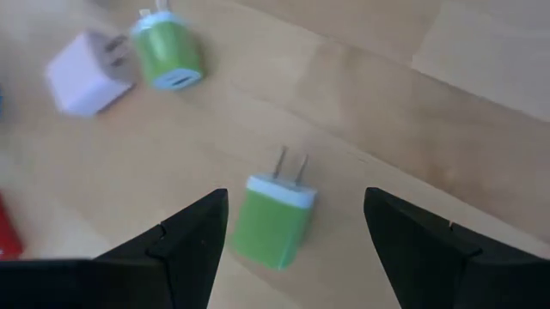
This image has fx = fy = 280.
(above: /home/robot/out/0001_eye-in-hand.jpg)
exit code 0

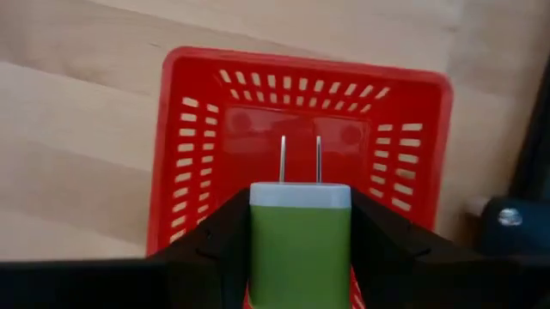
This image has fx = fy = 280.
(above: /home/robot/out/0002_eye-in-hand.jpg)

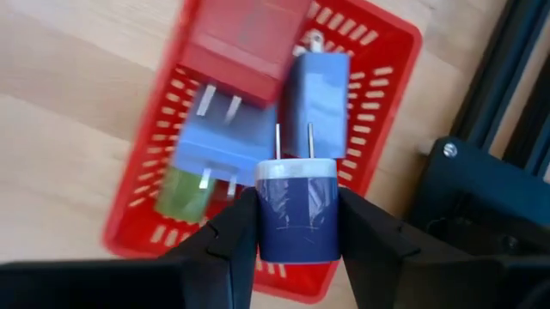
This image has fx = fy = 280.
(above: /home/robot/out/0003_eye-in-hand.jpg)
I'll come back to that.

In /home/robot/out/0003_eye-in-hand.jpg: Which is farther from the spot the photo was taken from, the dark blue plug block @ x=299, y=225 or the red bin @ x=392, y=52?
red bin
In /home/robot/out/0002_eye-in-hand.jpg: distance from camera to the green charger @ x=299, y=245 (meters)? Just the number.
0.083
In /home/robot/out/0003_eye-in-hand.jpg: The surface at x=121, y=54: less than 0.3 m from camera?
Yes.
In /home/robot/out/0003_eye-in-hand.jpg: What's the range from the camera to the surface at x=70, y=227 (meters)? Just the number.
0.174
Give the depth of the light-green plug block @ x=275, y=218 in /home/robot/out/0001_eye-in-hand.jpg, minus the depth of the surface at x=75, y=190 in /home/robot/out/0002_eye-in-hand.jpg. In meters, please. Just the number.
-0.044
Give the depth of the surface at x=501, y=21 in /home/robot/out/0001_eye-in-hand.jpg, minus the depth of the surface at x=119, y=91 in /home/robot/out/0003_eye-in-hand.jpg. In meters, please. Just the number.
-0.042
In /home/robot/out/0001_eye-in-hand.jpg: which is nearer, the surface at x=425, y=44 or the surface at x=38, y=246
surface at x=425, y=44
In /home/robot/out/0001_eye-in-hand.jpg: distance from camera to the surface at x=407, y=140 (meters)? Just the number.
0.141
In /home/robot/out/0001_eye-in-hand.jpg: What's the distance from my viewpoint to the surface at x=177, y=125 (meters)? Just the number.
0.185
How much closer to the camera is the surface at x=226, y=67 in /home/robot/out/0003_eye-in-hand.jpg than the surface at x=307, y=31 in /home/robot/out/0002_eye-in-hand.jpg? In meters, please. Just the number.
0.042
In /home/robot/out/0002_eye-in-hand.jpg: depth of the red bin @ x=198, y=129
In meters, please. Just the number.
0.144
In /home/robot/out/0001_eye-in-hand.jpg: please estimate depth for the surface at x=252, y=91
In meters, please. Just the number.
0.168
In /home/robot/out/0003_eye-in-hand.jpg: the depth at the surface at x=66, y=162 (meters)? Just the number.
0.169
